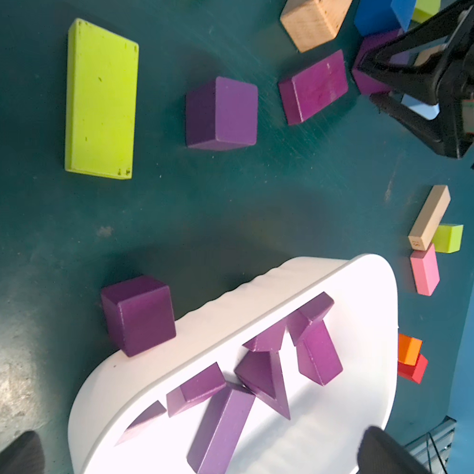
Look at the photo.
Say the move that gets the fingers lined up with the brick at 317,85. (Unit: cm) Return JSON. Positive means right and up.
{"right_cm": 8.3, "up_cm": 8.7}
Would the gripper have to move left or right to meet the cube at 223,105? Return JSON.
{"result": "right"}
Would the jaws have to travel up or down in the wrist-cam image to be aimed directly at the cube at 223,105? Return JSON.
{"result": "up"}
